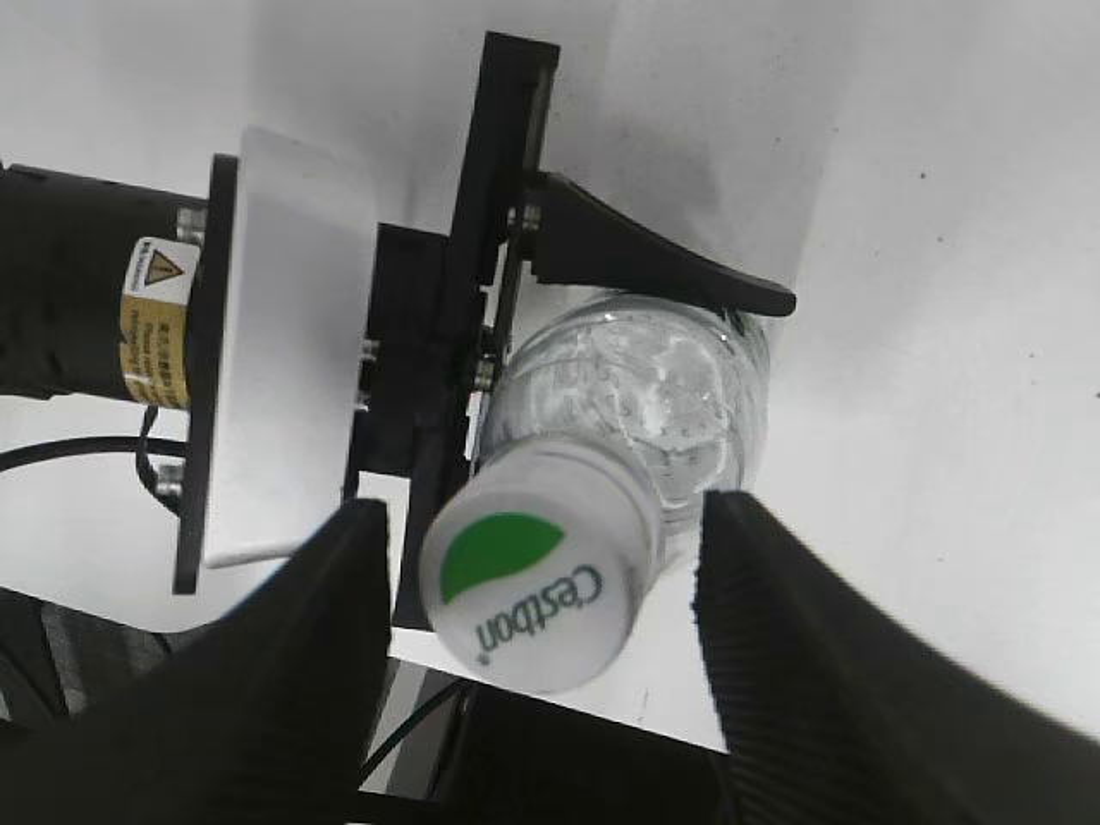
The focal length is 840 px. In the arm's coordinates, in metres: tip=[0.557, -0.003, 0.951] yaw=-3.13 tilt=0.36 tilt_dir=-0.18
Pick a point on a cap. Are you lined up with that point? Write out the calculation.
Cap: pixel (535, 576)
Where the gripper would land: (549, 552)
Gap right in the picture ≈ -0.002 m
Gap up in the picture ≈ -0.004 m
Picture right, in the arm's axes = (cos(yaw), sin(yaw)) = (cos(-3.13), sin(-3.13)) = (-1.000, -0.012)
Picture up, in the arm's axes = (-sin(yaw), cos(yaw)) = (0.012, -1.000)
Move = gap right × picture right + gap up × picture up = -0.002 × (-1.000, -0.012) + (-0.004) × (0.012, -1.000) = (0.002, 0.004) m
New position = tip + move = (0.557, -0.003) + (0.002, 0.004) = (0.559, 0.001) m
Distance to move = √(0.002² + 0.004²) = 0.004 m
Lined up (within 0.02 m)? 0.004 < 0.02, so yes
